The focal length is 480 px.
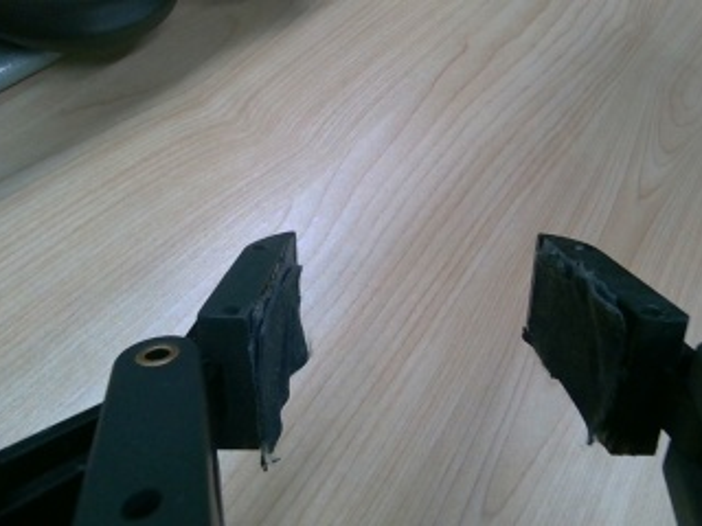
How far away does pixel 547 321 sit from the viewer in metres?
0.099

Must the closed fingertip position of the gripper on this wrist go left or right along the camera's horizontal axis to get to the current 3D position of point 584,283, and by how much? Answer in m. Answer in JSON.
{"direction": "right", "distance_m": 0.028}

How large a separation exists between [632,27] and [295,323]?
35.3cm

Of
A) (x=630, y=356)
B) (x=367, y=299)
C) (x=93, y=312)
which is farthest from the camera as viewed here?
(x=367, y=299)

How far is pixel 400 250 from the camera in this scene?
0.201 m

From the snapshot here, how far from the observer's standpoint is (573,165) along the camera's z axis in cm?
24.8

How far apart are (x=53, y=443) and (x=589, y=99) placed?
303mm

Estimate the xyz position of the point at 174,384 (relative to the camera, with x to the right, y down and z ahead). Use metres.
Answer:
(-0.024, 0.016, 0.064)

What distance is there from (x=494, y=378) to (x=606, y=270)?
0.109 meters

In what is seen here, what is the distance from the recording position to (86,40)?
0.188 m

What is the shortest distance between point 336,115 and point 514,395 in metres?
0.148

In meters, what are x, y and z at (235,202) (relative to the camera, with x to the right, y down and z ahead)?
(-0.047, -0.025, 0.195)

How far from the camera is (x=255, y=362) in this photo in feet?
0.246

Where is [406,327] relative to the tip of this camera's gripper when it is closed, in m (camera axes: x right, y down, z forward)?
(0.008, 0.019, 0.074)

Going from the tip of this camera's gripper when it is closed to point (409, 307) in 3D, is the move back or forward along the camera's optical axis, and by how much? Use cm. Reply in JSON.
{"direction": "forward", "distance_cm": 7.8}

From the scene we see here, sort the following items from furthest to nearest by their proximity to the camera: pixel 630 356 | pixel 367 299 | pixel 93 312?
pixel 367 299 → pixel 93 312 → pixel 630 356

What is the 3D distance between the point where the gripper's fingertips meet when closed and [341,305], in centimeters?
7.6

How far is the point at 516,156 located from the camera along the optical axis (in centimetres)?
24.1

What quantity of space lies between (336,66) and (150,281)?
0.468 ft

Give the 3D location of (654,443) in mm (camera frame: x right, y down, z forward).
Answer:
(51, 30, 77)

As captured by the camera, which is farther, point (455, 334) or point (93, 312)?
point (455, 334)

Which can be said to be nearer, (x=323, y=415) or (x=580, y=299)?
(x=580, y=299)

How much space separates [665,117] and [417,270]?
211 mm

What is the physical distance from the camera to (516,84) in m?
0.267

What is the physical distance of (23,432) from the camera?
0.476ft

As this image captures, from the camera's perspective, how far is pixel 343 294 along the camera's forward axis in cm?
18.7
